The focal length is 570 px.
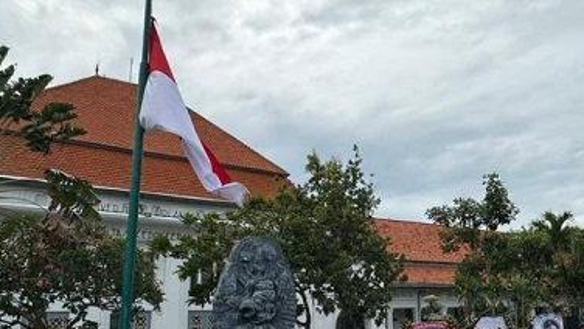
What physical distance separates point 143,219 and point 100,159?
3.95 m

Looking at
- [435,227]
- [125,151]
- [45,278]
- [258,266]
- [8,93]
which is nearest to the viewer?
[8,93]

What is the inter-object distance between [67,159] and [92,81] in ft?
25.7

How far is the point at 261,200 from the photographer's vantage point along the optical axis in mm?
21058

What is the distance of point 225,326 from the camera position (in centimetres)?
1366

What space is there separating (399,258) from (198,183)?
10.9 m

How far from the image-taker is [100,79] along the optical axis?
33.0 meters

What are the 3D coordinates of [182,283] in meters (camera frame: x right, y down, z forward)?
(-4.72, 5.31, 25.45)

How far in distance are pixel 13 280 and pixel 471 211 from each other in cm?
1597

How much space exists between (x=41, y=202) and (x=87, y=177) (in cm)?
230

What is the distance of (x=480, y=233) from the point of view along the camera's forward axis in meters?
22.1

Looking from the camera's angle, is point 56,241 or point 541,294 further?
point 541,294

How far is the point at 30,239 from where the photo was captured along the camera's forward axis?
17.7m

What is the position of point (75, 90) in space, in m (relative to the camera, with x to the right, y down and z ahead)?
(-11.05, -3.69, 31.69)

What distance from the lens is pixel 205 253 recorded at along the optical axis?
64.1 feet

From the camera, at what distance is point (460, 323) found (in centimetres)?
2389

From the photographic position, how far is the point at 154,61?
7.56 metres

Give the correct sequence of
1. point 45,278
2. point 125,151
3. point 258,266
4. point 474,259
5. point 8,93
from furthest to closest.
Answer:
point 125,151
point 474,259
point 45,278
point 258,266
point 8,93

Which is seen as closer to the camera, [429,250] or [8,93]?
[8,93]

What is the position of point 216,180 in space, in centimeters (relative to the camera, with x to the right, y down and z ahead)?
(-98, 24, 783)

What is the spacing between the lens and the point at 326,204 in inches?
794

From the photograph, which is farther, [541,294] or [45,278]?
[541,294]

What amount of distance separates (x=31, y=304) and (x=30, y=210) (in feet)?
19.2
